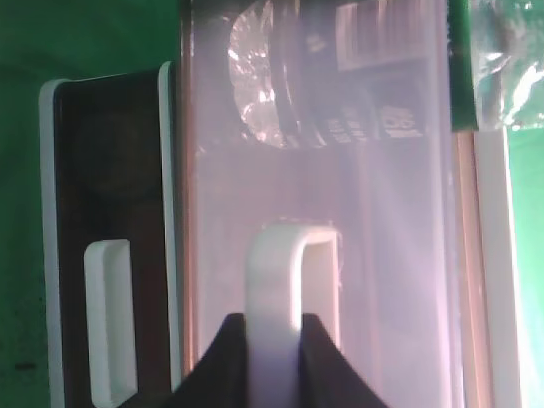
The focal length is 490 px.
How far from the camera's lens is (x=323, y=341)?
0.098 metres

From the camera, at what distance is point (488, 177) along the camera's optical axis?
0.258 m

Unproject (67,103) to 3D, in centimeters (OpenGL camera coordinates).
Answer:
(-14.4, 7.1, -34.7)

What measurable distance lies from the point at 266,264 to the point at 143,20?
0.451m

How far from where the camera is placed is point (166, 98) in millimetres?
320

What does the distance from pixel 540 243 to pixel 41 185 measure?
15.89 inches

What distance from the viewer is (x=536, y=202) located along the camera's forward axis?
0.434 m

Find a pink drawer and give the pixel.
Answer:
[391, 277]

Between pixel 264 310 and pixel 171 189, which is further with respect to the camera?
pixel 171 189

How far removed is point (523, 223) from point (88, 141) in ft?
1.195

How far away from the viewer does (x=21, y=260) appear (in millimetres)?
318

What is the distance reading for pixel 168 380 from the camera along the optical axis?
30.6cm

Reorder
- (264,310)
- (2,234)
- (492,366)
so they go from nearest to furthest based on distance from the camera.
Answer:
(264,310) < (492,366) < (2,234)

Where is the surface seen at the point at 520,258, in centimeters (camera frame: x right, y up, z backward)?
(21.6, -4.7, -43.0)

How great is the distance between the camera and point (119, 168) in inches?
12.91

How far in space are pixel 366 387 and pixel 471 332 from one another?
0.642 ft

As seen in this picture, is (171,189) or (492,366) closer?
(492,366)

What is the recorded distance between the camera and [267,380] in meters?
0.098
